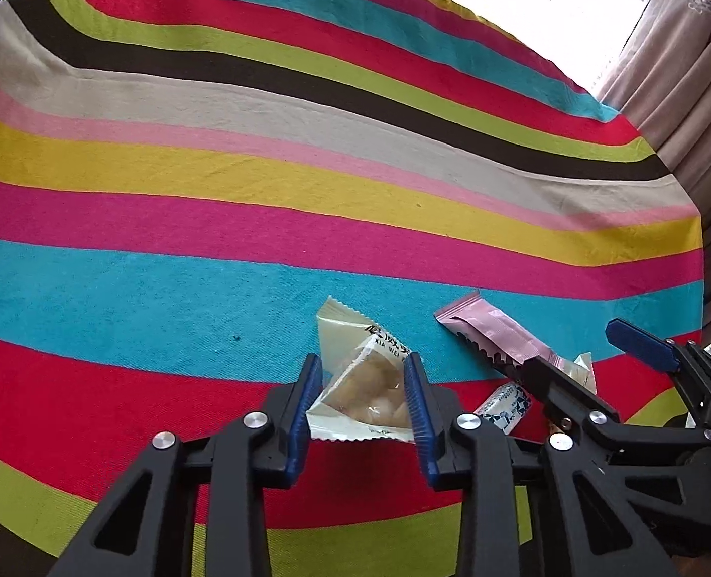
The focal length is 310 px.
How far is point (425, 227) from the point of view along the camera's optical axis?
0.22 meters

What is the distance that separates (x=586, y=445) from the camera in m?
0.07

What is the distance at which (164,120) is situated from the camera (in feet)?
0.59

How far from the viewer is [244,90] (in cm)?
21.7

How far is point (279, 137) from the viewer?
215 millimetres

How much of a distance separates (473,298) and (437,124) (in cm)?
21.7

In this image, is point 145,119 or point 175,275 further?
point 145,119

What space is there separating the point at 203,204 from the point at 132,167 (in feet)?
0.23

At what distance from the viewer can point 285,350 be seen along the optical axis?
0.14 m

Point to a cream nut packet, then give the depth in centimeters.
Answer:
(363, 389), 9.9 centimeters

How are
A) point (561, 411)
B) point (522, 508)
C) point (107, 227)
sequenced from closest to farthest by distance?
1. point (561, 411)
2. point (522, 508)
3. point (107, 227)

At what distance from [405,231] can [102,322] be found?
0.20 m

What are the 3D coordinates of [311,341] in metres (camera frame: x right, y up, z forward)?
(-0.022, -0.026, 0.150)

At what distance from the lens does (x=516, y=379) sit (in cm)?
14.5

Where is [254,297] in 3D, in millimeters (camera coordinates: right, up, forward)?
(-52, -4, 152)

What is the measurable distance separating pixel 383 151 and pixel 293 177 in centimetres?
9.2

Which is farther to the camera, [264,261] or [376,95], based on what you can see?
[376,95]

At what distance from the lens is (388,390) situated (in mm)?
103
